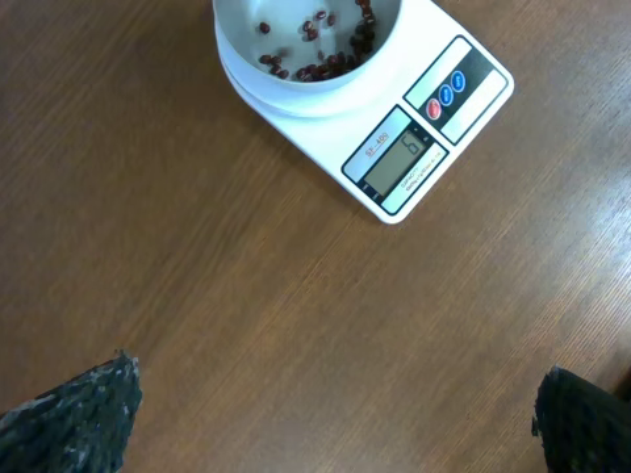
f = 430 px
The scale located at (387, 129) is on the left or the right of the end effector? right
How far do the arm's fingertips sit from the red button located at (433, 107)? ~10.9 in
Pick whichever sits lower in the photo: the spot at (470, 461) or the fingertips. the spot at (470, 461)
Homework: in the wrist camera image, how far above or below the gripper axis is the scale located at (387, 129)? 0.1 in up
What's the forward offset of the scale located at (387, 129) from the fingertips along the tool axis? ~10.2 in
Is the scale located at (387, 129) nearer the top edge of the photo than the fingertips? yes
